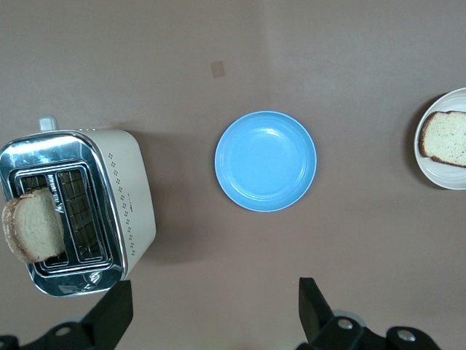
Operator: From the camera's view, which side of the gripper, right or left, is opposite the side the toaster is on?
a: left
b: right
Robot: b
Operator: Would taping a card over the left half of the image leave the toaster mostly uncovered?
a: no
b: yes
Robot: a
